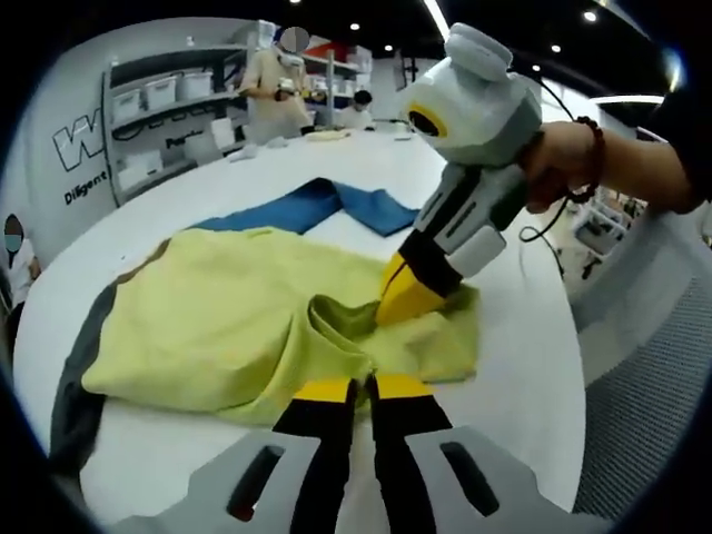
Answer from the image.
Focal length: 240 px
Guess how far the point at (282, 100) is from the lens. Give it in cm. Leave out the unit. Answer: 109.8
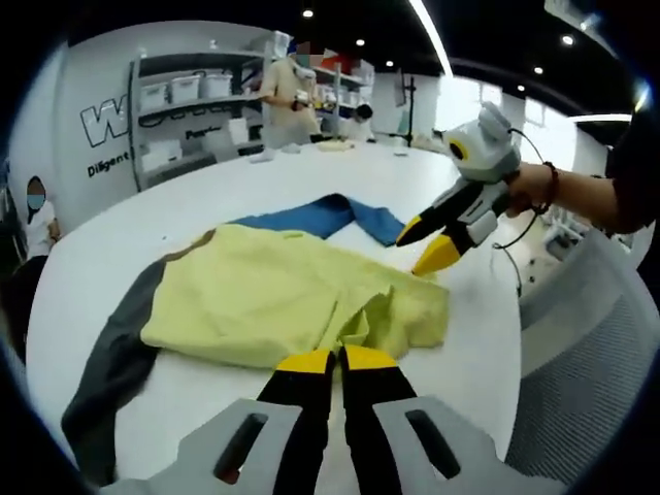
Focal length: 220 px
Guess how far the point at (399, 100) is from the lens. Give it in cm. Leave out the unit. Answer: 173.9
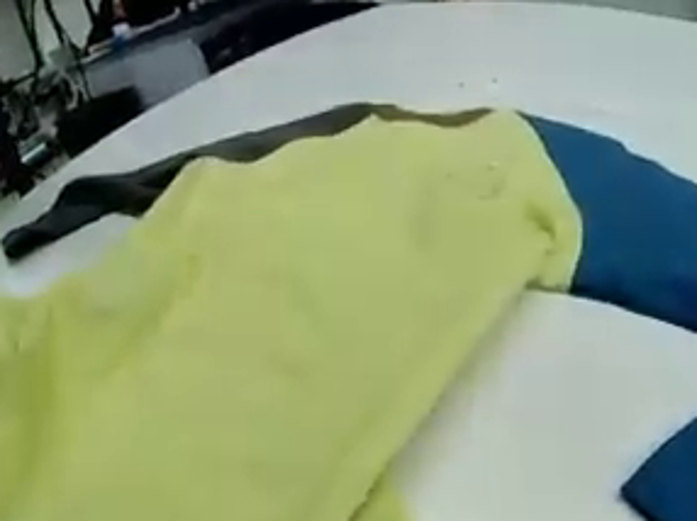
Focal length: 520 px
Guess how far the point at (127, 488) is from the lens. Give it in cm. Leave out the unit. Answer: 18.2
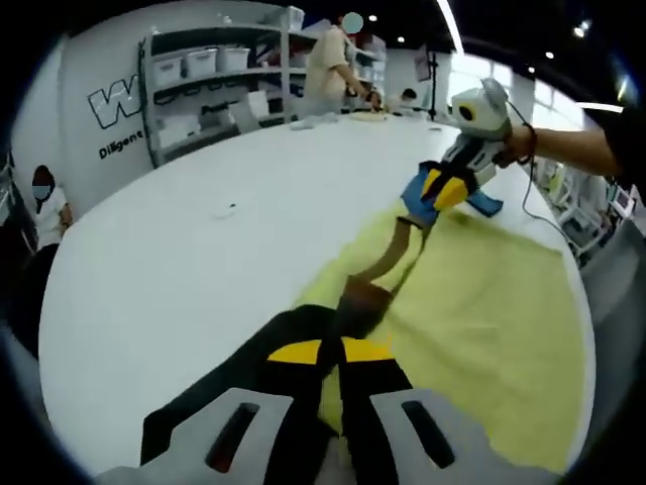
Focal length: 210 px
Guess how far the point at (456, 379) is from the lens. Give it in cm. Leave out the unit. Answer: 10.9
